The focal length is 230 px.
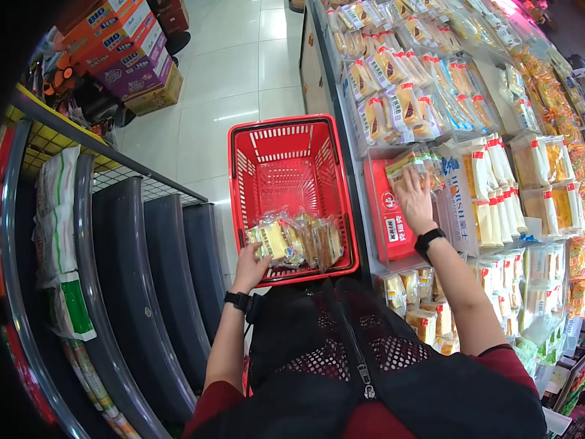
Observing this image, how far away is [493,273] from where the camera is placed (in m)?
0.360

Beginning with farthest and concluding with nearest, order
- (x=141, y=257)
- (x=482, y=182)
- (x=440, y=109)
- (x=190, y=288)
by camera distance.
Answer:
(x=190, y=288) > (x=141, y=257) > (x=440, y=109) > (x=482, y=182)

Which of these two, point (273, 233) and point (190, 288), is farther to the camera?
point (190, 288)

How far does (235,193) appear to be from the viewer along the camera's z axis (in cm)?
62.8

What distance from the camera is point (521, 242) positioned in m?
0.374

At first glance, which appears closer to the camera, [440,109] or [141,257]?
[440,109]

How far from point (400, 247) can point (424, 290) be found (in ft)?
0.451

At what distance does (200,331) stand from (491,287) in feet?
3.524

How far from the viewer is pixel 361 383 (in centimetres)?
15.8

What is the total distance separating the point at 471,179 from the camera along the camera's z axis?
38.7 centimetres

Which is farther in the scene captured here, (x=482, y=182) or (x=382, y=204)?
(x=382, y=204)

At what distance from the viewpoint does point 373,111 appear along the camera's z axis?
1.626 ft

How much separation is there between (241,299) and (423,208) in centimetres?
43.2

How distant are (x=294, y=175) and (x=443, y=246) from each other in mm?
632

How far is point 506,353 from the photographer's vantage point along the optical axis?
0.137 meters

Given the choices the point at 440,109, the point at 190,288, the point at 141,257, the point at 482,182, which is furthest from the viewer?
the point at 190,288

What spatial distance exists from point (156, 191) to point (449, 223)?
1.069 meters

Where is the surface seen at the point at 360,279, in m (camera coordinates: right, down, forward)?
(0.186, 0.169, 0.590)

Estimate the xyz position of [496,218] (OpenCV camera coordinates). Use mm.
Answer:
(479, -8, 372)

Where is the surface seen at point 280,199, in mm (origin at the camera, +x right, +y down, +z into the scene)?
(-48, -77, 886)

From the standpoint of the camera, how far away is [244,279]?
465 millimetres

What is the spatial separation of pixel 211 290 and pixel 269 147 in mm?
834

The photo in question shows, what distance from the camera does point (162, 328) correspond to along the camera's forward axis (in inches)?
22.84
